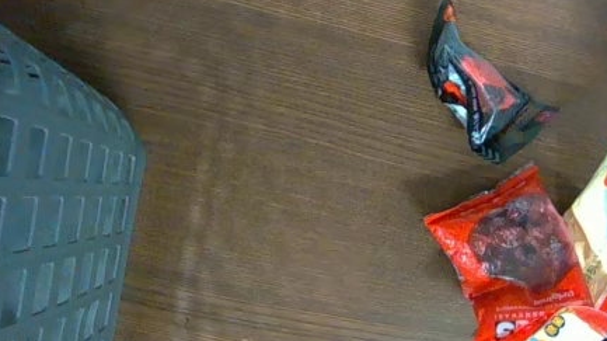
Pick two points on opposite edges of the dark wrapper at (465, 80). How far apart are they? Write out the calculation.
True size ≈ 11.6 cm
Edges: (429, 43), (528, 143)
Size in pixels = √((528 - 429)² + (143 - 43)²) = 141 px
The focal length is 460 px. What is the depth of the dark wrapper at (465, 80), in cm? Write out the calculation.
Depth = focal length · true size / size in pixels = 460 · 11.6 / 141 = 37.8 cm
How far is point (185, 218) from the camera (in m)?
0.39
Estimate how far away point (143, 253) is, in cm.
38.9
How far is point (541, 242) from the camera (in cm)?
36.2
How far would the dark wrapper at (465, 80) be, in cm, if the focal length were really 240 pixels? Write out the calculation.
Depth = focal length · true size / size in pixels = 240 · 11.6 / 141 = 19.7 cm
